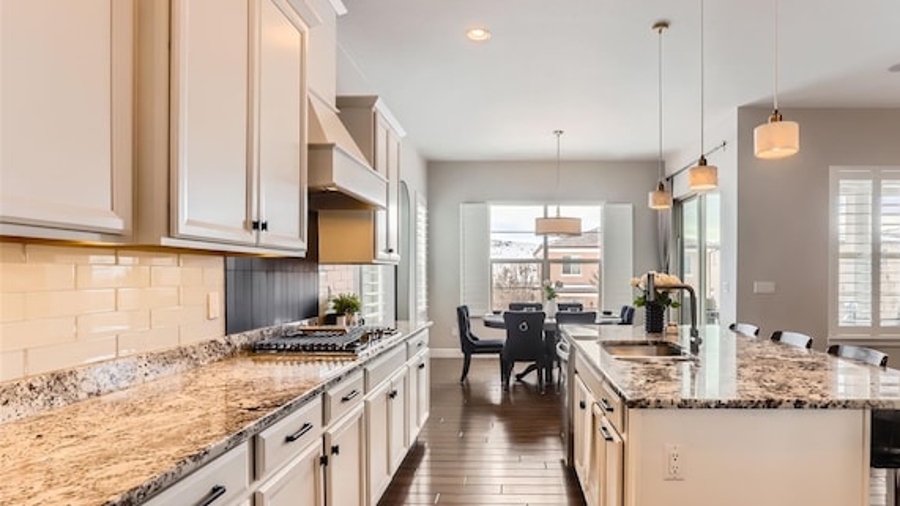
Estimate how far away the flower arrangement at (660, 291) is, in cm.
337.7
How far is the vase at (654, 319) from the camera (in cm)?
336.5
